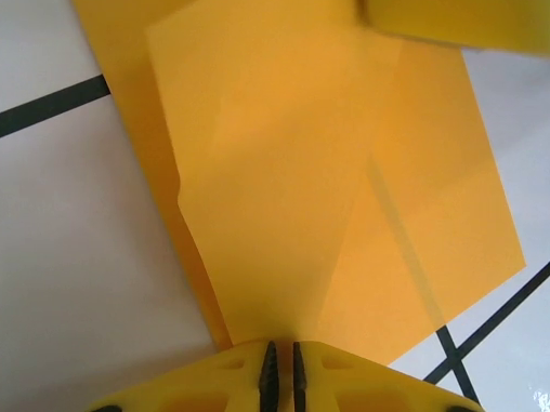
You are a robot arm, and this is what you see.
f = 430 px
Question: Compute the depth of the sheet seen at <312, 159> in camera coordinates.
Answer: 9.5 centimetres.

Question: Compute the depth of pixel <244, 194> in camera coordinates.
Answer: 8.9 centimetres.

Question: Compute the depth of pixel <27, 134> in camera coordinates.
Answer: 7.6 centimetres.

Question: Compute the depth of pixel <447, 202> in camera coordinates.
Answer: 11.6 centimetres.

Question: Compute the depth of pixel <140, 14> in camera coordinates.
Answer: 8.3 centimetres.

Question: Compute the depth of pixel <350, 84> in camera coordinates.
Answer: 9.8 centimetres.

